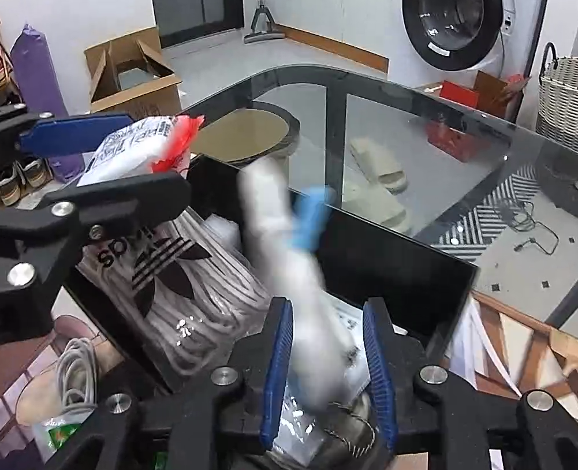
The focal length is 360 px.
Input: In this picture, how far from the camera is the surface at (90, 10)? Report lengths in inches.
Output: The camera is 41.2 in from the surface at (90, 10).
Input: What depth would a depth sensor at the camera report for the surface at (474, 35)? Report lengths in inches.
Output: About 36.9 in from the camera.
Input: whats closer to the camera the surface at (321, 148) or the surface at (328, 443)
Output: It looks like the surface at (328, 443) is nearer.
Input: Please compare the surface at (104, 99) and the surface at (271, 109) and say which is nearer to the camera.
Output: The surface at (271, 109) sits closer.
Input: What is the direct line distance between the surface at (90, 10) and the surface at (271, 109)? Report lengths in inches.
Output: 46.1 in
Input: So how far is the surface at (474, 35) from the surface at (328, 443)? Report lengths in inches.
Output: Looks like 50.0 in.
